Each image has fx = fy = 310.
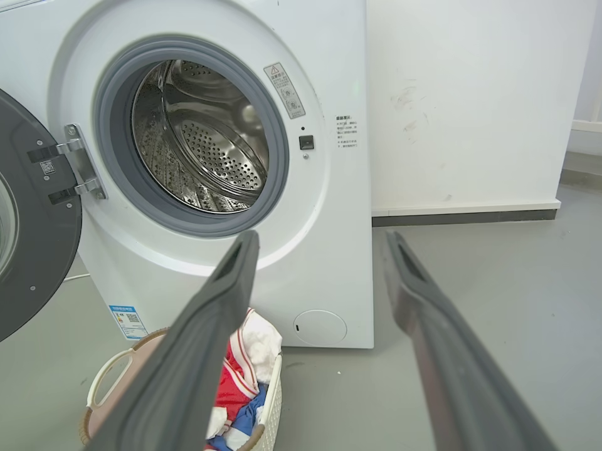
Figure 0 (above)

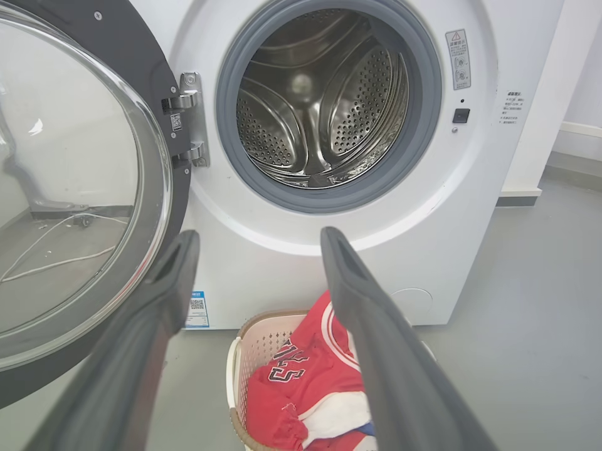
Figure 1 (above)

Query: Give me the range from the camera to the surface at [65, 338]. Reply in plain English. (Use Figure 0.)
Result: Roughly 87.0 centimeters from the viewpoint.
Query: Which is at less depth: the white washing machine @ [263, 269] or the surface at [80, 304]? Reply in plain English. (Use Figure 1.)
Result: The closer one is the surface at [80, 304].
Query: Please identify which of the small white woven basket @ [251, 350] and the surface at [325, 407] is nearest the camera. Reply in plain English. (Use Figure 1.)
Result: Should be the surface at [325, 407].
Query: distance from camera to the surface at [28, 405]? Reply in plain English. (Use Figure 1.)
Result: It's roughly 52.9 centimeters from the lens.
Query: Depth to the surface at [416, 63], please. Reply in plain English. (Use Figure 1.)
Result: Somewhere near 44.4 centimeters.
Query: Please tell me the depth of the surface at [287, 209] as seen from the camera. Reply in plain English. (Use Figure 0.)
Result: I'd say 54.9 centimeters.
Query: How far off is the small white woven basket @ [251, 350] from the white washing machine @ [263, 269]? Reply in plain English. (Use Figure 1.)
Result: roughly 14.8 centimeters
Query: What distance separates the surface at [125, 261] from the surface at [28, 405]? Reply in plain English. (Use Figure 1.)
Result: It comes to 46.9 centimeters.
